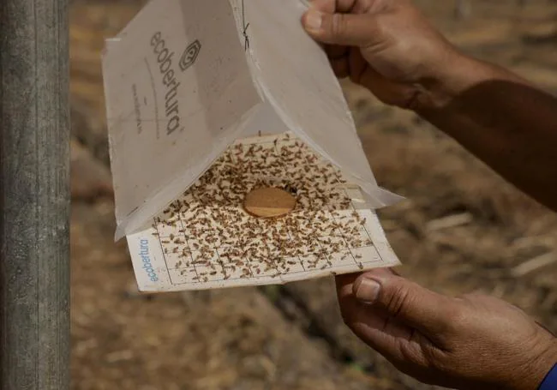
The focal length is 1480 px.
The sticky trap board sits 107 centimeters from the camera.
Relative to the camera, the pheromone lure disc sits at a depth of 112 centimeters.
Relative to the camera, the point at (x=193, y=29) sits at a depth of 110 centimeters.
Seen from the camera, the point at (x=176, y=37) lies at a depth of 112 centimeters.
